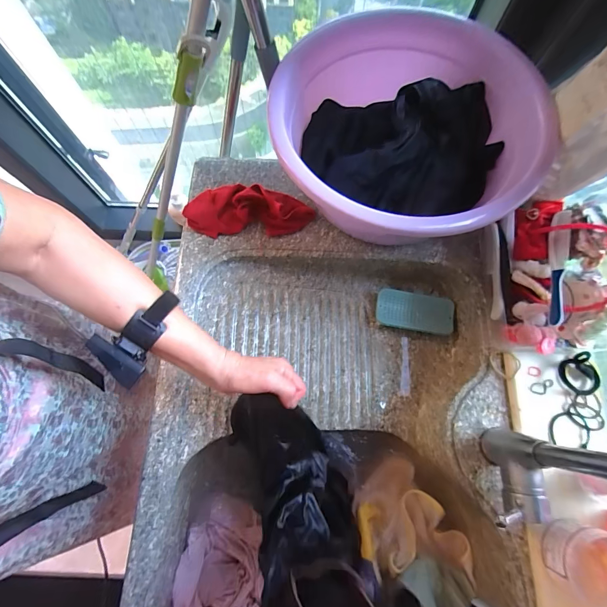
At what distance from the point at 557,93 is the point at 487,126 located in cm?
9.6

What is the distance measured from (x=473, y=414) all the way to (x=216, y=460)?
1.377ft

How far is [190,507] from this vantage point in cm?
55.8

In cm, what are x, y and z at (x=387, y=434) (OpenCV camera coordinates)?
(14.5, 22.8, 58.6)

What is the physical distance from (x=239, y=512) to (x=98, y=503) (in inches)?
9.60

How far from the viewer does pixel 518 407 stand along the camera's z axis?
484 mm

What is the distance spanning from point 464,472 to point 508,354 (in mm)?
184

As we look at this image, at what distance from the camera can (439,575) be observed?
1.755 ft

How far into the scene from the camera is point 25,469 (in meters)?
0.384

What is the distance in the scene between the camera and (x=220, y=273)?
58.4 centimetres

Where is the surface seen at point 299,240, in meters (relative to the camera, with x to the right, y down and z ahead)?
(-0.007, -0.109, 0.583)

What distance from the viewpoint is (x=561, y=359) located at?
19.85 inches

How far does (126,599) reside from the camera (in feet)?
1.397

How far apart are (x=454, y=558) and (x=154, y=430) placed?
1.680ft

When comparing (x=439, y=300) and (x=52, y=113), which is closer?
(x=439, y=300)

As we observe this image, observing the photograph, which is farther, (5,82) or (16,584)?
(16,584)

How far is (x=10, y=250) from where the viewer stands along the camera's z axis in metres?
0.297

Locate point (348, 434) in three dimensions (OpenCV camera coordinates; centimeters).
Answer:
(7.7, 22.8, 58.5)

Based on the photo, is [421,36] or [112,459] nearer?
[421,36]

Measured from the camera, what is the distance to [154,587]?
440mm

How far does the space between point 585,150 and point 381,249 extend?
0.941ft

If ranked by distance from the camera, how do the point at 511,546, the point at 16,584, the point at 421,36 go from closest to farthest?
the point at 511,546 → the point at 421,36 → the point at 16,584

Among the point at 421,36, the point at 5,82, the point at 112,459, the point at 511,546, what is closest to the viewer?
the point at 511,546
